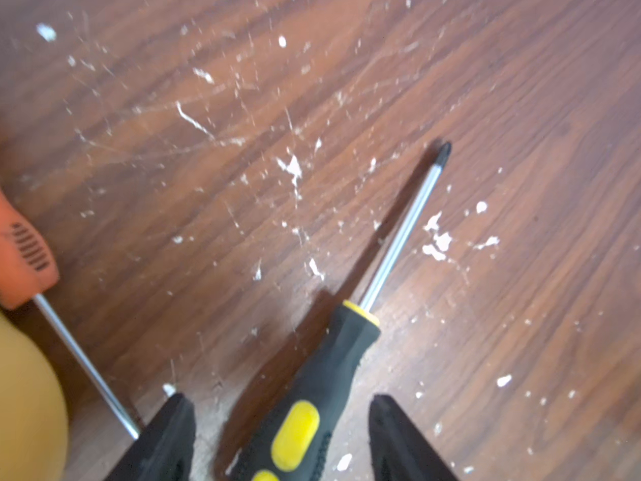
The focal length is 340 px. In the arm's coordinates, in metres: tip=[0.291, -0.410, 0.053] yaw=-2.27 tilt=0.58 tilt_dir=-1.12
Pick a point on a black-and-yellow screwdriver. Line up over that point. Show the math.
Black-and-yellow screwdriver: pixel (284, 455)
Spot straight below the gripper: (255, 358)
Gap right in the image ≈ 0.005 m
Gap up in the image ≈ -0.021 m
Image right, in the arm's axes = (cos(yaw), sin(yaw)) = (cos(-2.27), sin(-2.27)) = (-0.644, -0.765)
Image up, in the arm's axes = (-sin(yaw), cos(yaw)) = (0.765, -0.644)
Move = gap right × image right + gap up × image up = 0.005 × (-0.644, -0.765) + (-0.021) × (0.765, -0.644) = (-0.019, 0.010) m
Goal = tip + move = (0.291, -0.410) + (-0.019, 0.010) = (0.272, -0.400) m
Distance to move = √((-0.019)² + 0.010²) = 0.021 m
Lined up already (within 0.02 m)? 0.021 ≥ 0.02, so no
